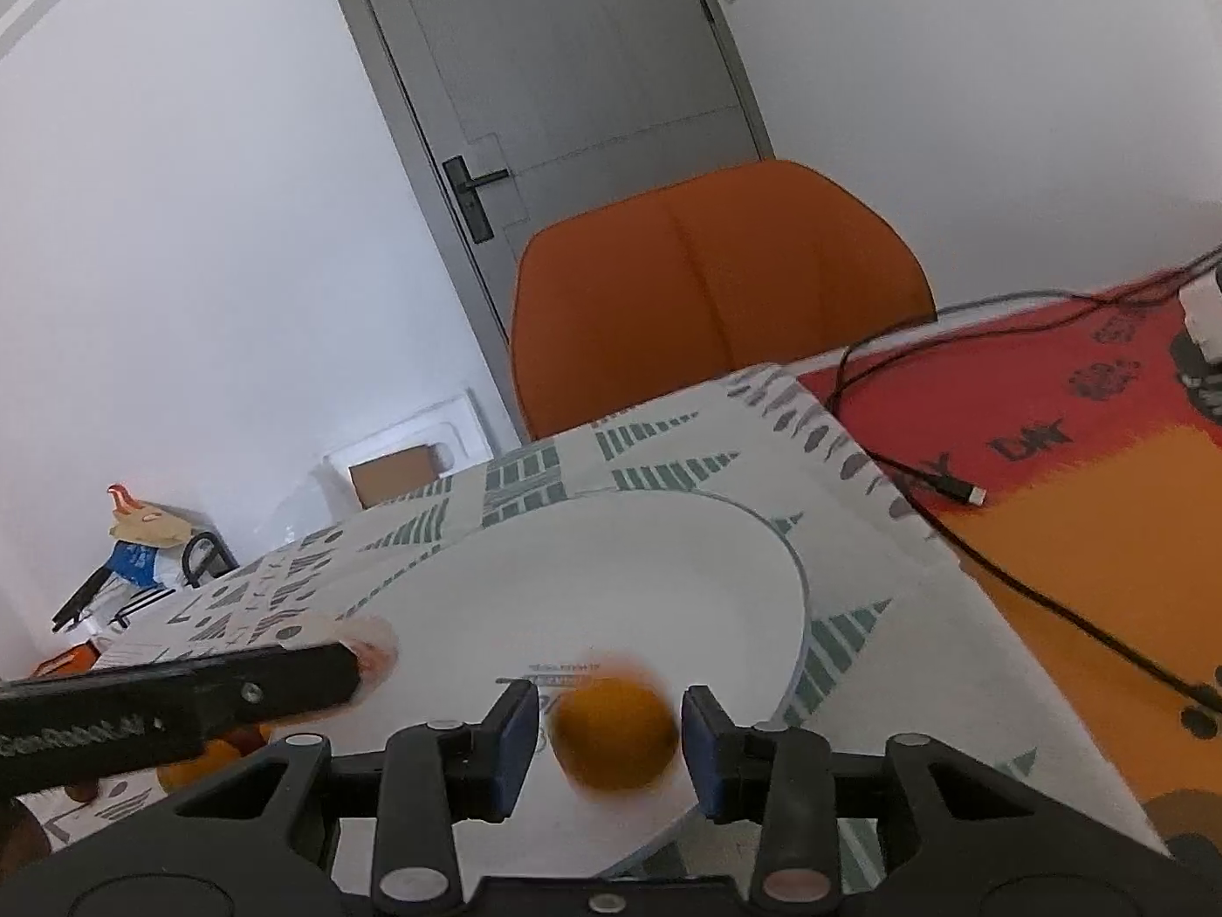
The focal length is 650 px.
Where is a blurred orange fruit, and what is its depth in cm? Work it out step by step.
Pixel: (612, 736)
Opposite edges: (555, 753), (672, 705)
Size in the image = √((672 - 555)² + (753 - 705)²) = 126 px
Physical size ≈ 2.6 cm
Depth = focal length · physical size / size in the image = 650 · 2.6 / 126 = 13.4 cm
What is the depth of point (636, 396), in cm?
68.4
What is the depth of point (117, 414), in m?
1.55
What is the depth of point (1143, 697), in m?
0.15
